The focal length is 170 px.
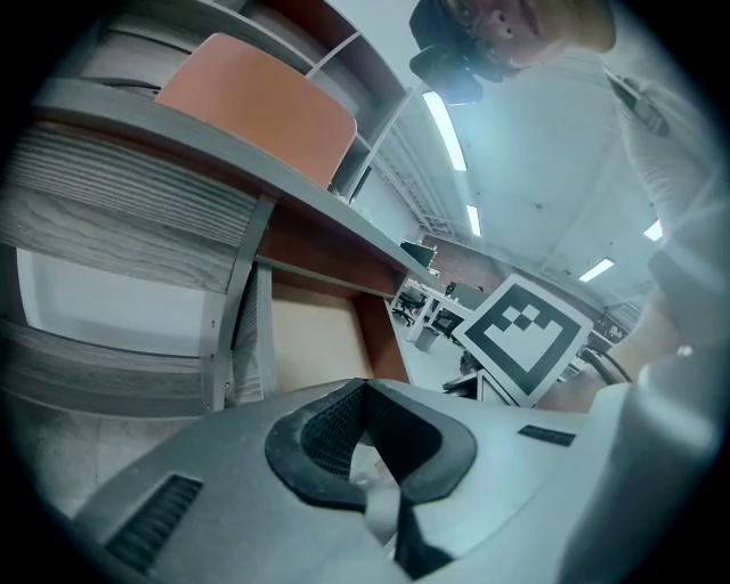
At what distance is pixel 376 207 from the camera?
383.5 cm

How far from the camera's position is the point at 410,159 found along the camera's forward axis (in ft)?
8.10

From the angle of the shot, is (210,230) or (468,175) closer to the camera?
(210,230)

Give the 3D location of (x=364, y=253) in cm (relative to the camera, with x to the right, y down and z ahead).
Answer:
(0.0, -4.6, 19.5)

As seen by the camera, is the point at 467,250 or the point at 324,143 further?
the point at 467,250

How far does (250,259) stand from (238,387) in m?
0.10

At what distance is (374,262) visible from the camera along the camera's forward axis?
21.5 cm

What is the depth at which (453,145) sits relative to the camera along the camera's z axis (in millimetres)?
1495

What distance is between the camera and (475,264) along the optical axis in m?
4.27

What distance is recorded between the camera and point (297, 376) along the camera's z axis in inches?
6.10

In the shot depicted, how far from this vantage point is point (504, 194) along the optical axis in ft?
7.21

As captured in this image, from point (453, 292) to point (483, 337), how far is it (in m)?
2.17

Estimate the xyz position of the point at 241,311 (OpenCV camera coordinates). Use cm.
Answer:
(-10.3, 1.5, 12.5)

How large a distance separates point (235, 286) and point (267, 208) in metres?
0.06

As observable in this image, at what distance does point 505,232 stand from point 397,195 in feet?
9.12

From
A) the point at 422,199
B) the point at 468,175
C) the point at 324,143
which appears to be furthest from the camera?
the point at 422,199

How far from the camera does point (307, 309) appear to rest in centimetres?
20.8

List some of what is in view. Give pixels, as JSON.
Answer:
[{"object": "orange panel", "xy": [257, 108]}]
